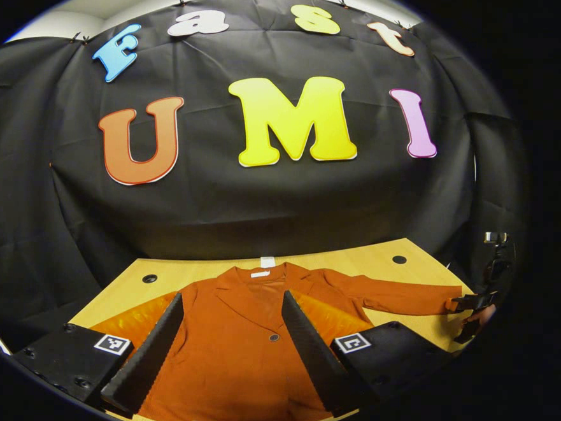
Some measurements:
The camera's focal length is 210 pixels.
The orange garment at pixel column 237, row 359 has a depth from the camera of 0.248m.
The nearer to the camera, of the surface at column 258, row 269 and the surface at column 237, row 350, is the surface at column 237, row 350.
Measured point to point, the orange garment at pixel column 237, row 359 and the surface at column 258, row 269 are 0.329m apart.
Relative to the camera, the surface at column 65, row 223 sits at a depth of 0.406m.
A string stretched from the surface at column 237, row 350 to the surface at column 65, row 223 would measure 0.724m.
